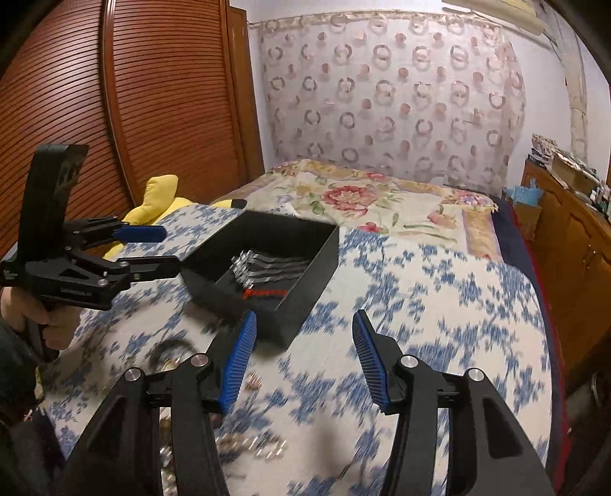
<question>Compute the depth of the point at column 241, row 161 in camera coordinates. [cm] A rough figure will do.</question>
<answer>130 centimeters</answer>
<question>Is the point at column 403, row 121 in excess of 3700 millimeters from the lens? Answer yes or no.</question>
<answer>no</answer>
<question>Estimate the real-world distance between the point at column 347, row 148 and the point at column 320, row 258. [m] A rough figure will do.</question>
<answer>1.98 meters</answer>
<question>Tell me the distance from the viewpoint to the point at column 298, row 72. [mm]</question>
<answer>1609 millimeters</answer>
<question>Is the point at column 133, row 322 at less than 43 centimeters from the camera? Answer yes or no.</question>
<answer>yes</answer>
